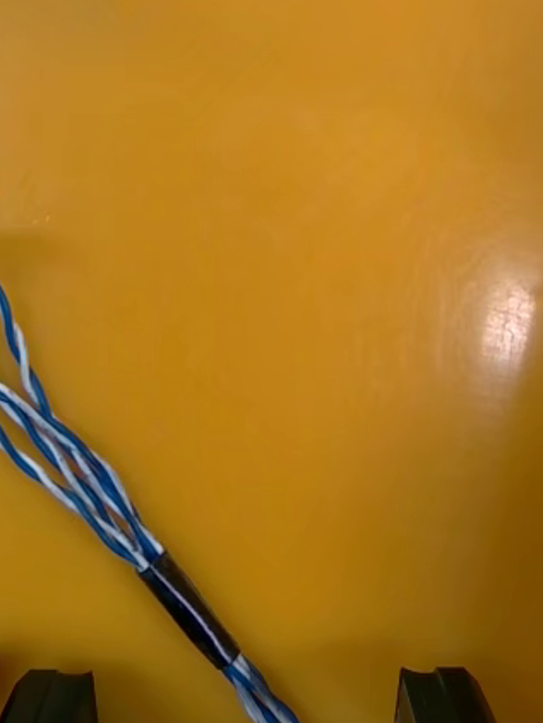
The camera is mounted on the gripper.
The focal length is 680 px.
How far is the surface at <45, 598> from where the picture was taken? -> I'd estimate 10.2 cm.
What's the length of the vector from the surface at <98, 326> to the surface at <187, 432>? -> Just about 2.1 cm.
distance camera the surface at <187, 432> -> I'd estimate 10.5 cm.
Any idea how far the surface at <45, 598> is from the surface at <160, 131>? -> About 7.4 cm.
what is distance of the surface at <423, 461> to the camera -> It's 11.0 cm away.
The surface at <98, 326> is how far from the camera? -> It's 10.3 cm away.
